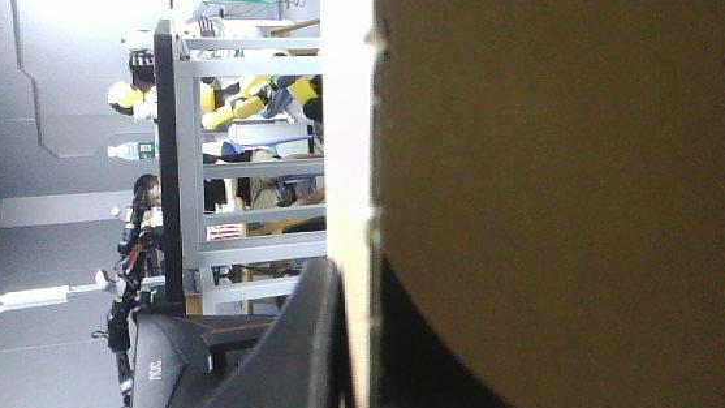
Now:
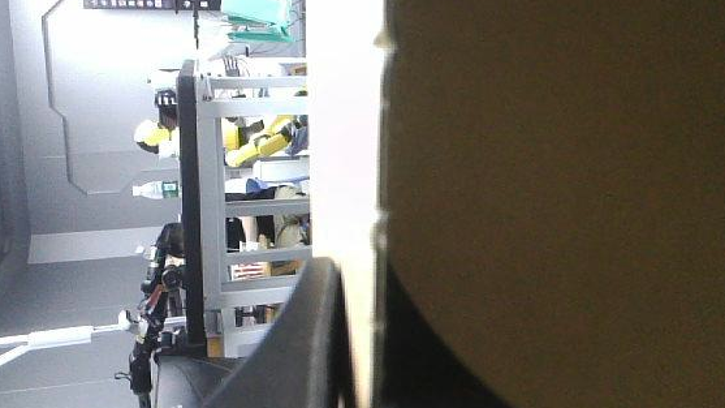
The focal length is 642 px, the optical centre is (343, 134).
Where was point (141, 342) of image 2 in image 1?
[118, 301]
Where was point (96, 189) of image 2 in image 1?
[69, 152]
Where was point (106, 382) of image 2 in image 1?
[83, 341]
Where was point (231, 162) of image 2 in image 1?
[206, 124]
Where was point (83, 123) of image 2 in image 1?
[54, 85]
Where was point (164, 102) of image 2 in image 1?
[139, 62]
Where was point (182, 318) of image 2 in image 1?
[160, 278]
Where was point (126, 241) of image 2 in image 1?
[101, 203]
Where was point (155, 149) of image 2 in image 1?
[129, 110]
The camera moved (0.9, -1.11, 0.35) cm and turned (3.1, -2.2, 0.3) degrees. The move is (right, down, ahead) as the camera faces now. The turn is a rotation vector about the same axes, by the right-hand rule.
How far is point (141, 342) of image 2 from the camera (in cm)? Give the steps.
In image 1: (118, 301)
Lens distortion: small
Corrected for the turn = (118, 301) rotated by (-3.1, 2.2, -0.3) degrees = (143, 337)
Parallax in y = 337 − 342 = -5 px, too small to triangulate
Estimated depth ≈ 175.8 cm
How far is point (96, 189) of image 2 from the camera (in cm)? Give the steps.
In image 1: (69, 152)
Lens distortion: small
Corrected for the turn = (69, 152) rotated by (-3.1, 2.2, -0.3) degrees = (97, 188)
Parallax in x = 97 − 96 = 1 px, too small to triangulate
Estimated depth ≈ 497.3 cm
